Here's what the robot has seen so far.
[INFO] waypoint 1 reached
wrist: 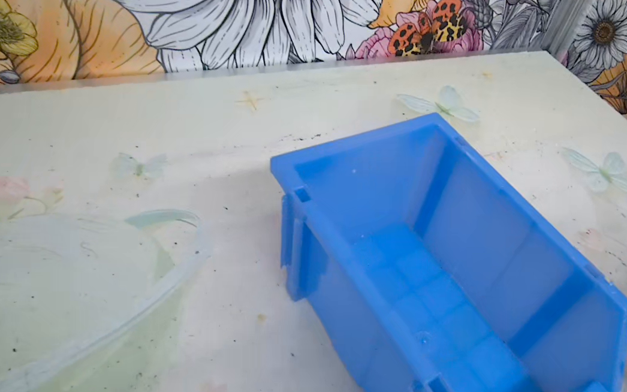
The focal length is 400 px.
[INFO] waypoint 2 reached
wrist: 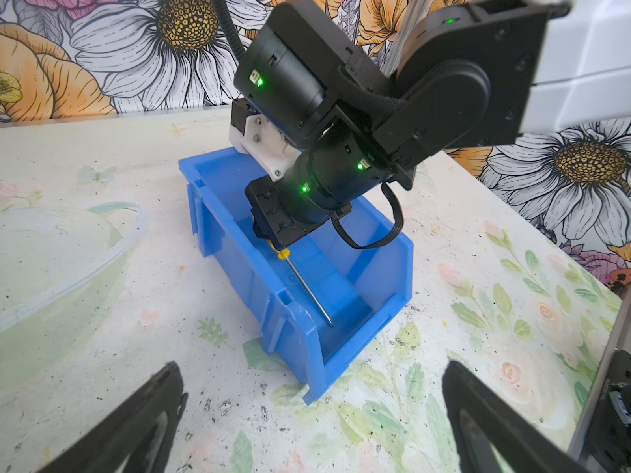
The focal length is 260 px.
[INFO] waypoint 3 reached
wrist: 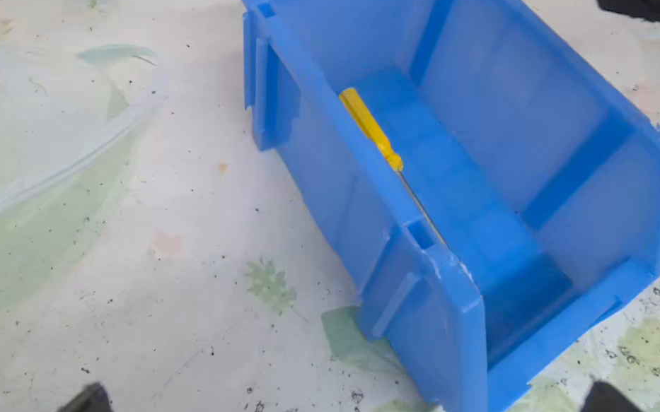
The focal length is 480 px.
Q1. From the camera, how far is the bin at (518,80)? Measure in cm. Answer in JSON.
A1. {"result_cm": 29.0}

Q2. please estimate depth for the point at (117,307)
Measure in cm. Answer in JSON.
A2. {"result_cm": 27.7}

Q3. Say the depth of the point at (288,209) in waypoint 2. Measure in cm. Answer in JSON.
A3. {"result_cm": 25.1}

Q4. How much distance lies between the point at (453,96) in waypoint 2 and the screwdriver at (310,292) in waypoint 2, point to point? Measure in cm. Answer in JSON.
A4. {"result_cm": 26.0}

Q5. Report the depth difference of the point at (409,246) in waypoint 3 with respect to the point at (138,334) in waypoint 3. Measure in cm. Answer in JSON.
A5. {"result_cm": -8.0}

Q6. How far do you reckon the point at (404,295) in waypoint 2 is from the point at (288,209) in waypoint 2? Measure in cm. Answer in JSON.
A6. {"result_cm": 16.2}

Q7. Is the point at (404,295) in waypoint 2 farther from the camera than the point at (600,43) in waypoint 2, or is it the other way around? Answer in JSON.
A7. {"result": "point at (404,295) in waypoint 2"}

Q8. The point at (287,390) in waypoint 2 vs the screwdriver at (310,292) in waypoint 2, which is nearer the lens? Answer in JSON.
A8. {"result": "point at (287,390) in waypoint 2"}

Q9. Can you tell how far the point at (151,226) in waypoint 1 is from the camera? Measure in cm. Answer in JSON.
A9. {"result_cm": 38.5}

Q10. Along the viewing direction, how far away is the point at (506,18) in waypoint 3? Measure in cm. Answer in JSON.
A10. {"result_cm": 27.8}

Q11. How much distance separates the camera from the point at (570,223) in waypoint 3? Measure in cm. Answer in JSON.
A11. {"result_cm": 29.8}

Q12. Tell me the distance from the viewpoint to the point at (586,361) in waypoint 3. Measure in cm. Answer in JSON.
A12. {"result_cm": 29.2}

